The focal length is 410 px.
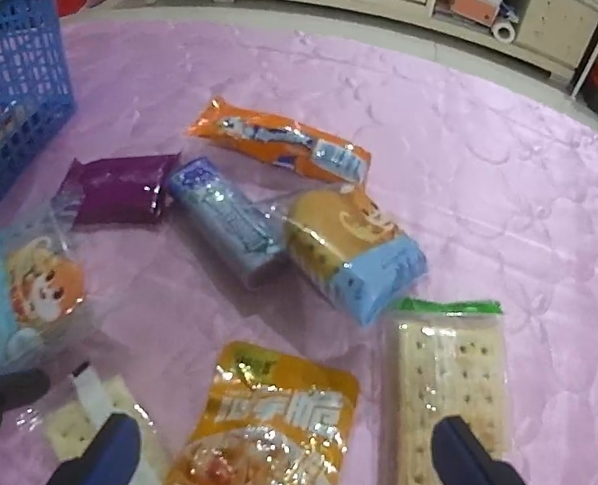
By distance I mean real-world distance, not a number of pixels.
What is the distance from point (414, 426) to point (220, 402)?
8.3cm

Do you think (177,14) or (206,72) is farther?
(177,14)

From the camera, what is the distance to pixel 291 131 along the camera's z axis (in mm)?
225

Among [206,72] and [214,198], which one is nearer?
[214,198]

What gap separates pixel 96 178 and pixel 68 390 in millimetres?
130

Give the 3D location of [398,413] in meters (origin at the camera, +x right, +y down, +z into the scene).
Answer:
(0.043, 0.072, 0.158)

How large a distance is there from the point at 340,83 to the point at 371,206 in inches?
5.82

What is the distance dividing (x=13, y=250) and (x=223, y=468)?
0.144 meters

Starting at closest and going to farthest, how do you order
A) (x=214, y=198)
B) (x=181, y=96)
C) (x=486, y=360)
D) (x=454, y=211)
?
1. (x=486, y=360)
2. (x=214, y=198)
3. (x=454, y=211)
4. (x=181, y=96)

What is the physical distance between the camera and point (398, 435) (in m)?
0.149

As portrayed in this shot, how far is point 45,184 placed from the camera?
232 millimetres

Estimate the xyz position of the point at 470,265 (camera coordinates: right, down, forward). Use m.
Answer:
(0.095, 0.010, 0.209)

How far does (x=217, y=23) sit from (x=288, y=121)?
217mm

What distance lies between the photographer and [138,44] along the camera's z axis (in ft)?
1.115

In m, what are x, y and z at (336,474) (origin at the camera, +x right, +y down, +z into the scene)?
(0.015, 0.090, 0.139)

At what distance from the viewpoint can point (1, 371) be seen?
132 millimetres

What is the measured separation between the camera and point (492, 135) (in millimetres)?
279

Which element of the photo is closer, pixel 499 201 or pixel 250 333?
pixel 250 333

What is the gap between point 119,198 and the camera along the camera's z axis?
0.216 m

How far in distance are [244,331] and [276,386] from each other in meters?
0.031

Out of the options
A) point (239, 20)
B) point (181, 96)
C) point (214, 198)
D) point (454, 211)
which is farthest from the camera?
point (239, 20)

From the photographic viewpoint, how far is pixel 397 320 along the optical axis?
0.183m

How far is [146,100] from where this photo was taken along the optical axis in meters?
0.282
